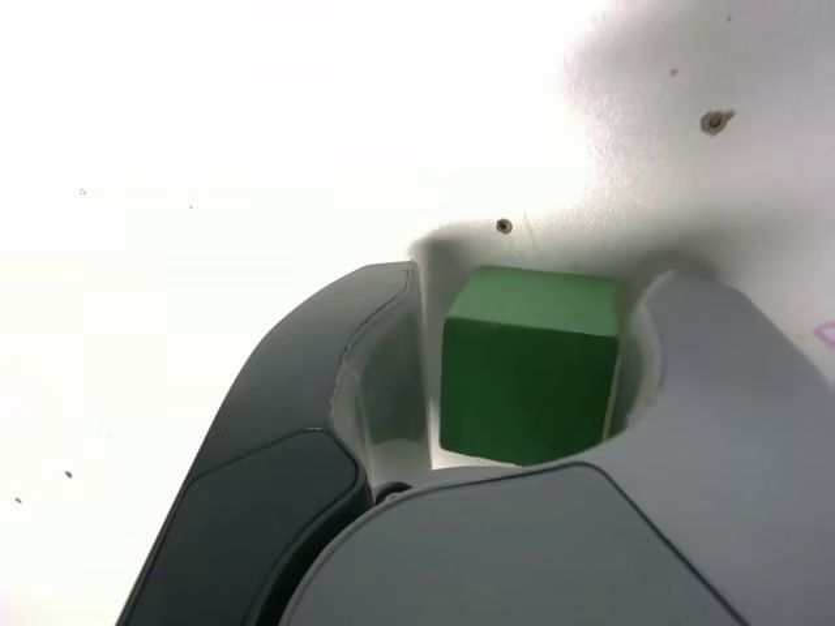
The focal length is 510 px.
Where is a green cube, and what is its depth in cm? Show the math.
Position in the image: (529, 365)
Edges: (443, 359), (613, 376)
Apparent span = √((613 − 443)² + (376 − 359)²) = 171 px
True span ≈ 3.8 cm
Distance from the camera = focal length × true span ÷ apparent span = 510 × 3.8 ÷ 171 = 11.3 cm
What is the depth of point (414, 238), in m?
0.156
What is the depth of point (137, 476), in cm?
24.7
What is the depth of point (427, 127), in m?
0.142
